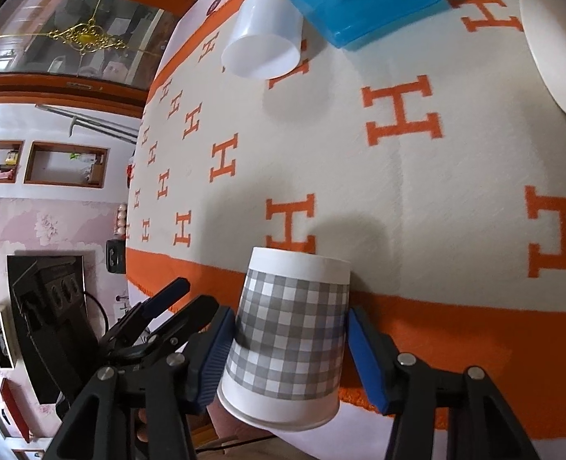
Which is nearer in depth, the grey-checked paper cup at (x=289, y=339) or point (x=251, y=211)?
the grey-checked paper cup at (x=289, y=339)
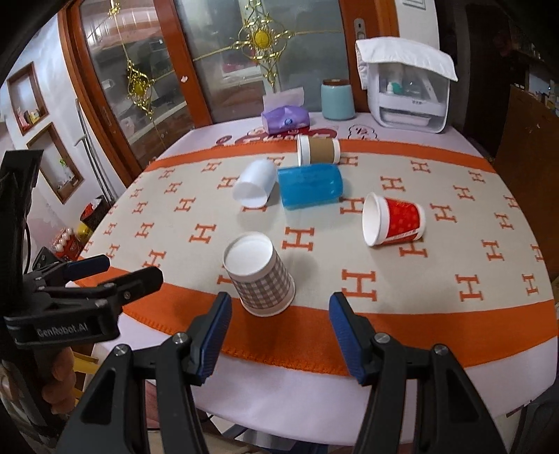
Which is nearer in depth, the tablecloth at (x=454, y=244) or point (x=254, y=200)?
the tablecloth at (x=454, y=244)
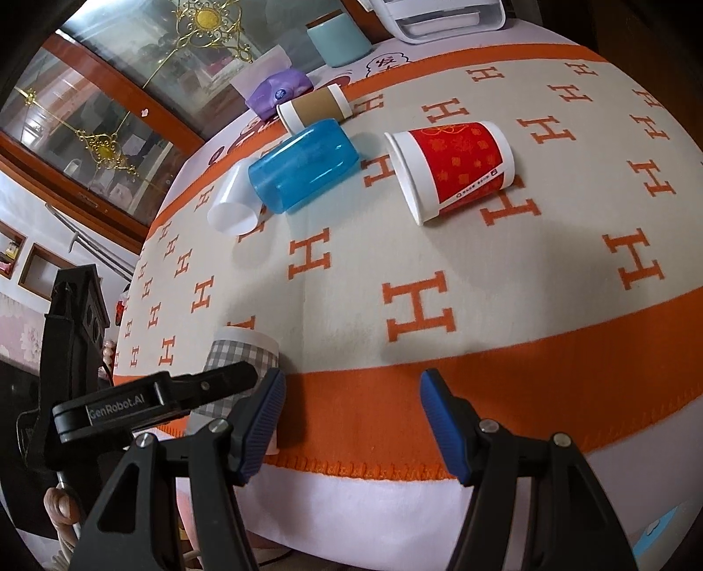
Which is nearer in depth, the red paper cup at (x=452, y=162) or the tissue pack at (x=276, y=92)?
the red paper cup
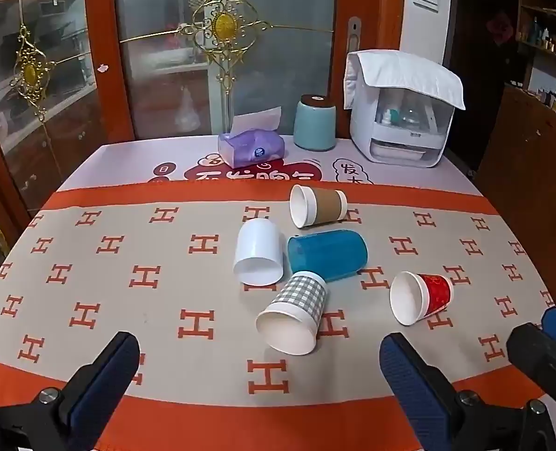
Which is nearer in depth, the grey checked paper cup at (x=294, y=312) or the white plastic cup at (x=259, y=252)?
the grey checked paper cup
